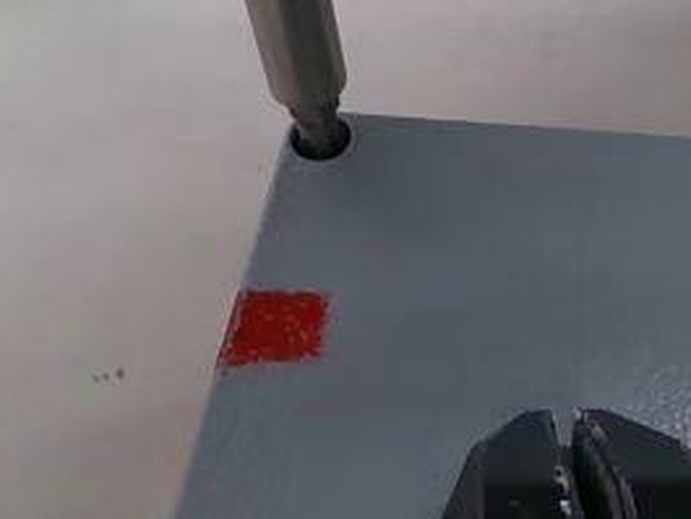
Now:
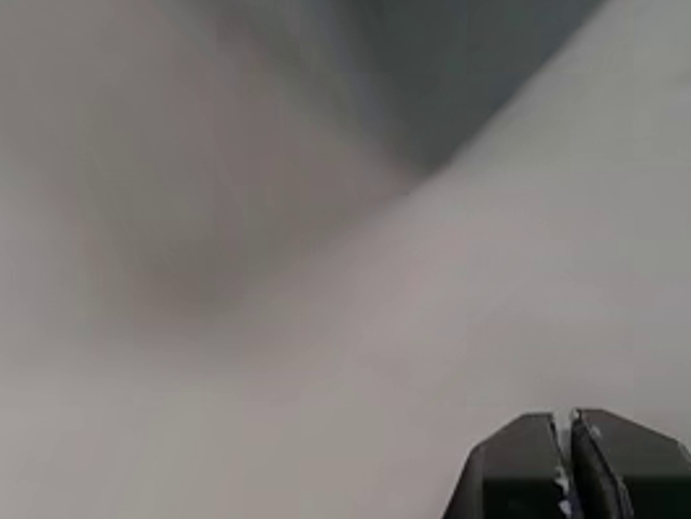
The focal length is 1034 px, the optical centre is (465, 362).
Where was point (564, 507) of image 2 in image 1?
on the gripper
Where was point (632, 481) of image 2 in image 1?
on the gripper
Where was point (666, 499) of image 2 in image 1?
on the gripper
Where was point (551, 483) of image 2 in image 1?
on the gripper
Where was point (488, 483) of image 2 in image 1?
on the gripper
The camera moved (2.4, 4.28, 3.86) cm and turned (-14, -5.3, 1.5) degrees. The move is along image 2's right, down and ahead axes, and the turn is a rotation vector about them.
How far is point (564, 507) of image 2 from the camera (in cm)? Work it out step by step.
Same point in image 1: it moves with the camera, so can't triangulate
Depth by eye ≈ 7.3 cm
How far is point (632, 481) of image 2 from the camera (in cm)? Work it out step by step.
Same point in image 1: it moves with the camera, so can't triangulate
Depth by eye ≈ 7.4 cm
